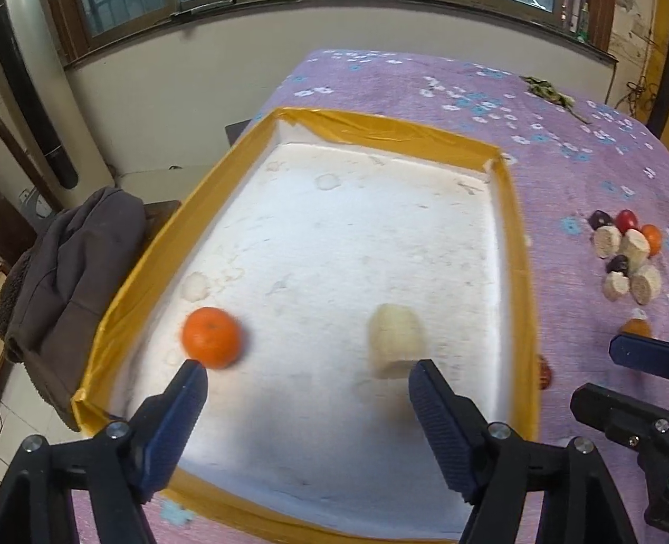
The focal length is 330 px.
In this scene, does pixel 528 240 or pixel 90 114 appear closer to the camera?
pixel 528 240

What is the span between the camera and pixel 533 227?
0.253 m

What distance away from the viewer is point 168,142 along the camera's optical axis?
58.02 inches

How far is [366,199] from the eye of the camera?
265 mm

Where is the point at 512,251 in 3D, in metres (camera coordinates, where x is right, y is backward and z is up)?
(0.127, -0.207, 0.015)

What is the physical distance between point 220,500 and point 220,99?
5.047 feet

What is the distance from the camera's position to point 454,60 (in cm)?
55.6

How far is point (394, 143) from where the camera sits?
293mm

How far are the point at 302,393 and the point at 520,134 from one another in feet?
1.374

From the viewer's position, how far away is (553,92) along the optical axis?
1.484 feet

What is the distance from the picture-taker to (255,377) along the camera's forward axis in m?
0.172

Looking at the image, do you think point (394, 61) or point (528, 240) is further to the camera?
point (394, 61)

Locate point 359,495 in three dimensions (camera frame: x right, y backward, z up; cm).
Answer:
(1.5, -13.4, -11.1)

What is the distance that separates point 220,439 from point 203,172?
65.80 inches

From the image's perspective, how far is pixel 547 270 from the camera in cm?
22.3

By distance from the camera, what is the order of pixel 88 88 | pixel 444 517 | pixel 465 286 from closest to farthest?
pixel 444 517, pixel 465 286, pixel 88 88

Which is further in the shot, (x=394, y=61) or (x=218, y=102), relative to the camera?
(x=218, y=102)

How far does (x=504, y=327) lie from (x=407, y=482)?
11.4 centimetres

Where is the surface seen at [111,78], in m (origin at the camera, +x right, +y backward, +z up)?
(-1.096, -1.130, 0.995)

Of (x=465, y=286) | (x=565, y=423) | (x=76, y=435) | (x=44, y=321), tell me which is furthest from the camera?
(x=76, y=435)

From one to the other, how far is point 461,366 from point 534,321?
2.02 inches

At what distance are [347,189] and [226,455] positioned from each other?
222mm

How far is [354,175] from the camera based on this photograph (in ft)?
0.936
